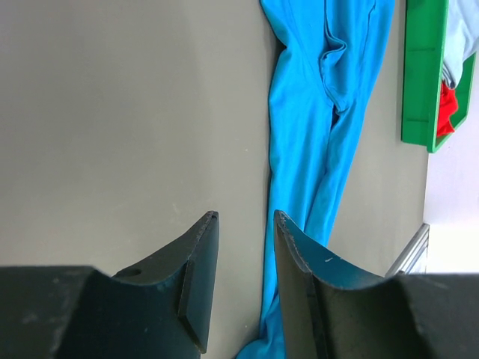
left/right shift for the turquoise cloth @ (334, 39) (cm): right 10
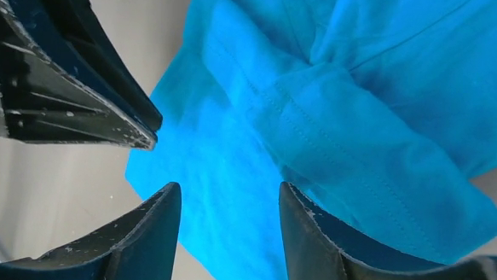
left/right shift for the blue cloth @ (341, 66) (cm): right 6
